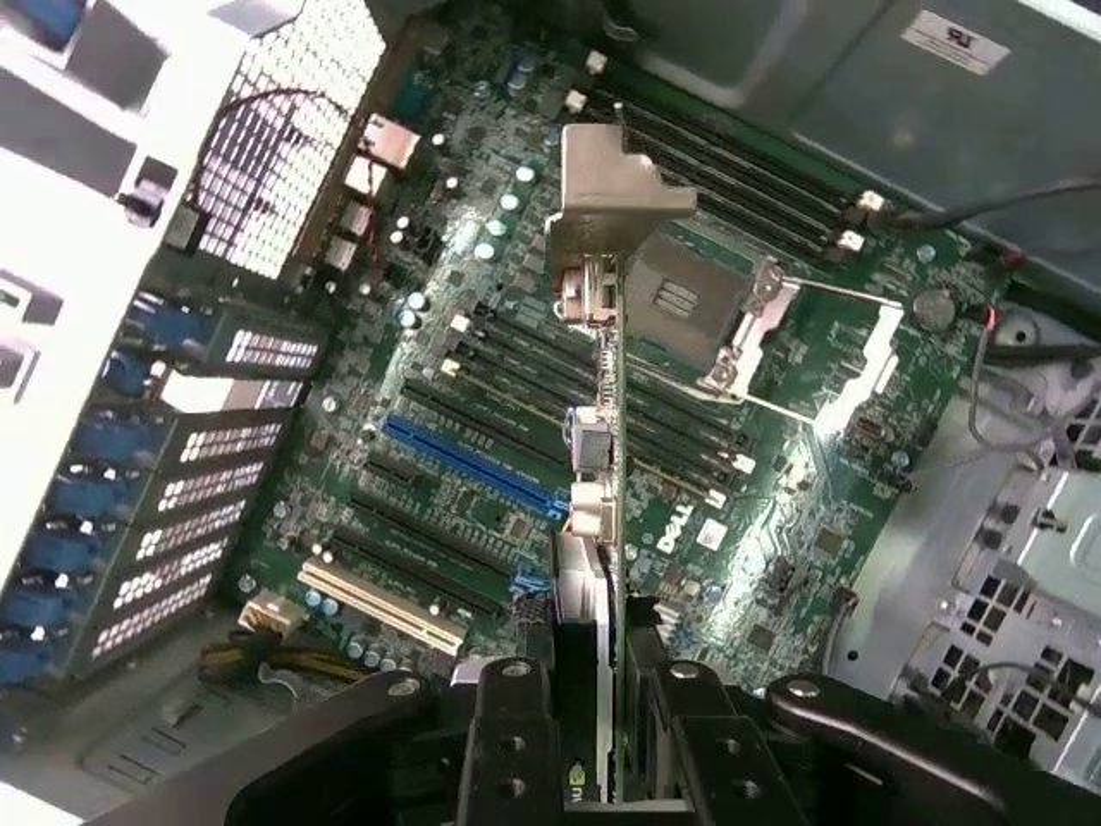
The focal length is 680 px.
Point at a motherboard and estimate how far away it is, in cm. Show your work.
Pixel: (415, 506)
Opposite edges: (329, 286), (872, 542)
Size in pixels = sqrt((872 - 329)**2 + (542 - 286)**2) = 600 px
True size ~ 29.4 cm
Distance = focal length * true size / size in pixels = 680 * 29.4 / 600 = 33.3 cm
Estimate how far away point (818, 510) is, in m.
0.333
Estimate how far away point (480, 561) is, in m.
0.331
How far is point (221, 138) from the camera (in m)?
0.210
